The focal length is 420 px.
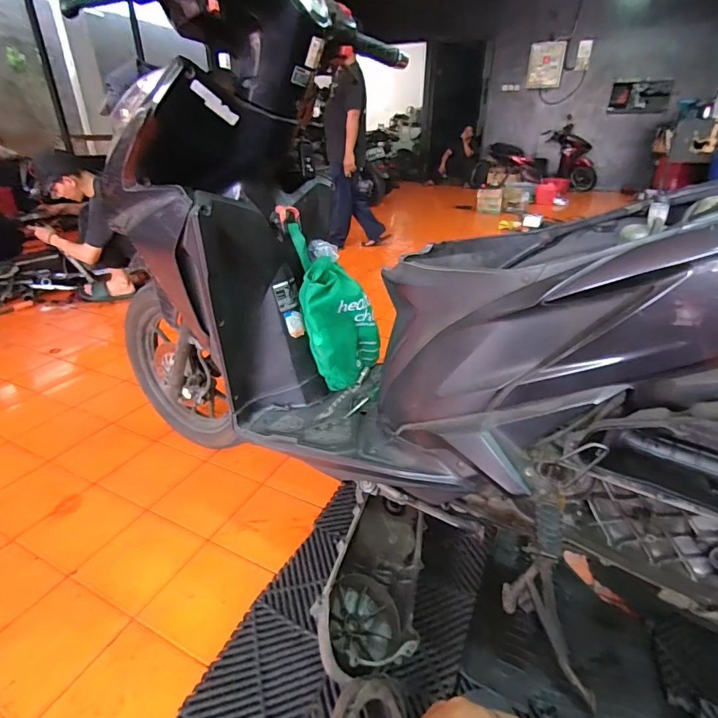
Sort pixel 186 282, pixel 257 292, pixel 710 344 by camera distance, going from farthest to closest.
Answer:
pixel 257 292 > pixel 186 282 > pixel 710 344

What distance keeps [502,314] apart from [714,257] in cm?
22.6

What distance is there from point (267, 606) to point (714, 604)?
757mm

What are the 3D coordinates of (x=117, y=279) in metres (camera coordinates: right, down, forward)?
(-1.439, -0.476, 2.520)

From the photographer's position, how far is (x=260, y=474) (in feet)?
3.85

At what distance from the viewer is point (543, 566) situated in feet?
2.62

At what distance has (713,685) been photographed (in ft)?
2.40

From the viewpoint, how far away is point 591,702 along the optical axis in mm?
676

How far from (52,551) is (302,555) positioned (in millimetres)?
599

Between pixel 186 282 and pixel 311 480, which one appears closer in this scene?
pixel 186 282

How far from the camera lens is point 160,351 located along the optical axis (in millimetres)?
1185

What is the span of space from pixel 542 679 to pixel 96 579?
87.9 cm

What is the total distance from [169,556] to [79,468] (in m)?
0.47

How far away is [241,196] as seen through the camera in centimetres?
81.8

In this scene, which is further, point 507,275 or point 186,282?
point 186,282

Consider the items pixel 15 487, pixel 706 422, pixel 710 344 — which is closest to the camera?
pixel 710 344

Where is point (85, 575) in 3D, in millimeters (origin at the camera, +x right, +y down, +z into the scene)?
(-576, 457, 893)

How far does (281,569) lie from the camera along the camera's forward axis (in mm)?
902

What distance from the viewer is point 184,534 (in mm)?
985

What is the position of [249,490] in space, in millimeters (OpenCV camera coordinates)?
(-291, 352, 1131)

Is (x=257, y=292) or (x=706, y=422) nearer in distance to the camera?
(x=706, y=422)

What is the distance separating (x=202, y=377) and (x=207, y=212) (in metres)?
0.52

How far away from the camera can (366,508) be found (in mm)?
936
